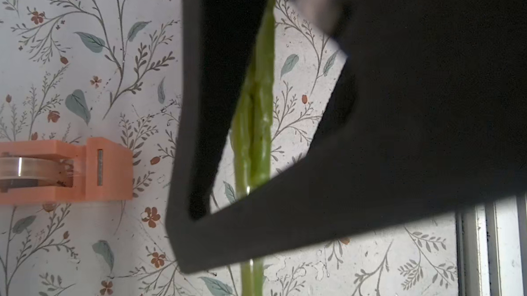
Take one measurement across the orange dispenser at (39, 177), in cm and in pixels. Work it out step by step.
Real span ≈ 4.2 cm
Edge pixels: (38, 141), (41, 202)
Apparent span = √((41 - 38)² + (202 - 141)²) = 61 px
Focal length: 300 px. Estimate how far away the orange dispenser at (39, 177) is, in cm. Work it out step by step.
Distance = focal length × real span / apparent span = 300 × 4.2 / 61 = 20.7 cm
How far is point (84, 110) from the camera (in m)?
0.281
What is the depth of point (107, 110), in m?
0.281
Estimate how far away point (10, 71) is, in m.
0.285
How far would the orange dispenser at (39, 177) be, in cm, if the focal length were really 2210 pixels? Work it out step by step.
Distance = focal length × real span / apparent span = 2210 × 4.2 / 61 = 152.2 cm
